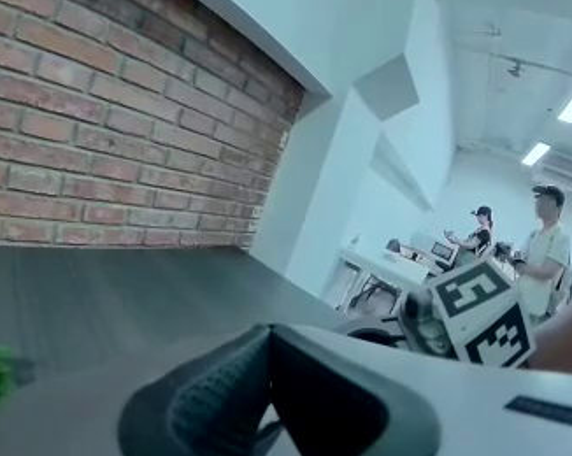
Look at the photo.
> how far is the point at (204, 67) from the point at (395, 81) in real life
approx. 27.6 in
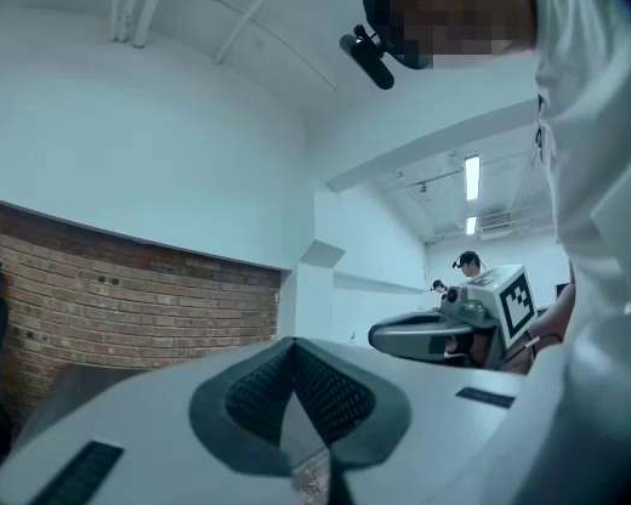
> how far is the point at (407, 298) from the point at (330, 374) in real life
approx. 160.5 in
